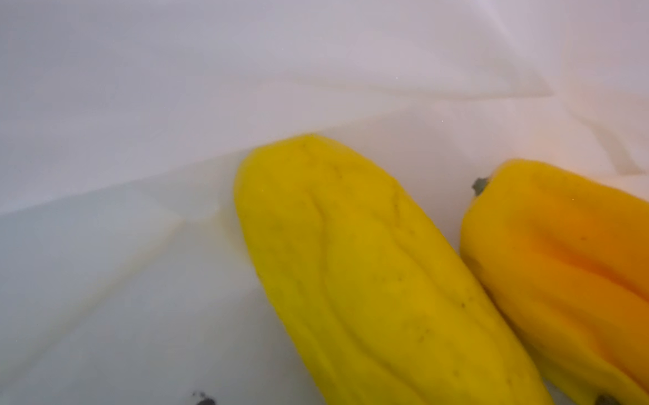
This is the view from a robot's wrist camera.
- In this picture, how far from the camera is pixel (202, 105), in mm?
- Approximately 182 mm.
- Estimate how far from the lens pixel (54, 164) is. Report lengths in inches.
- Maybe 7.1 in.
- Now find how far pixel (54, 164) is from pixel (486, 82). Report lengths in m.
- Approximately 0.186 m.
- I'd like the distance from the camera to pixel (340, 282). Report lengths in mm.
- Around 103 mm.
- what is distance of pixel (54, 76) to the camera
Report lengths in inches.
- Close to 8.0 in.
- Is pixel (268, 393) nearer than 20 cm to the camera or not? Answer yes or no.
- Yes.
